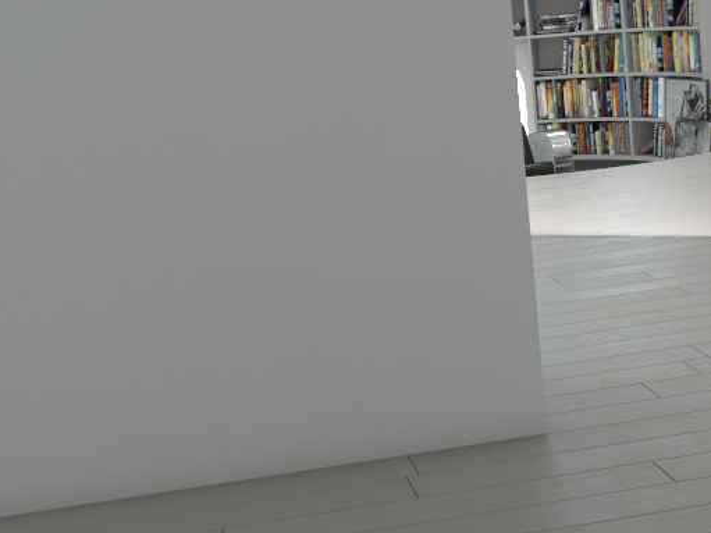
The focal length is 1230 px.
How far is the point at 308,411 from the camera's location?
308 centimetres

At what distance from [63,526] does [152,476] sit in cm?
25

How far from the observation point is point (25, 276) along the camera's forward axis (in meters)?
2.90

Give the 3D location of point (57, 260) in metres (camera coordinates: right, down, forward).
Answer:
(-0.70, -0.01, 2.91)

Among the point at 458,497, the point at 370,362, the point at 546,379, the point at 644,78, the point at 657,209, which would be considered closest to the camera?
the point at 458,497

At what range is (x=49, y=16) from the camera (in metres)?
2.79

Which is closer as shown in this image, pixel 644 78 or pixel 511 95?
pixel 511 95

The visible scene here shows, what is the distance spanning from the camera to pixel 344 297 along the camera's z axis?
9.99 ft

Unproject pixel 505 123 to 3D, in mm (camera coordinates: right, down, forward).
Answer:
(368, -352, 3023)

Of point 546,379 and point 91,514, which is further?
point 546,379

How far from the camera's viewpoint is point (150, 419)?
3.02 meters

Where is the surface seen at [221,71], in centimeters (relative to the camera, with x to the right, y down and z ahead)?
(-32, -46, 288)

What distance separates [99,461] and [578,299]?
6.60 feet

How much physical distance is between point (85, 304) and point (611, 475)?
4.23ft

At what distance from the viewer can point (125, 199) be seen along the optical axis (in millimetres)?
2904

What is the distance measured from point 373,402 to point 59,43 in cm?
116

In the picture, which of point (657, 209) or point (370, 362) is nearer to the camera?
point (370, 362)

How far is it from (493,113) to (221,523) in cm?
116

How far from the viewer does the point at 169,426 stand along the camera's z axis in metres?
3.03

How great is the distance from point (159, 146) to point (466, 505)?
3.55ft

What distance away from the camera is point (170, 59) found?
2.85m

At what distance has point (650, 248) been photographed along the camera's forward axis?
508 centimetres

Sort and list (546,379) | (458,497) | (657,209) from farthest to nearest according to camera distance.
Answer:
(657,209), (546,379), (458,497)
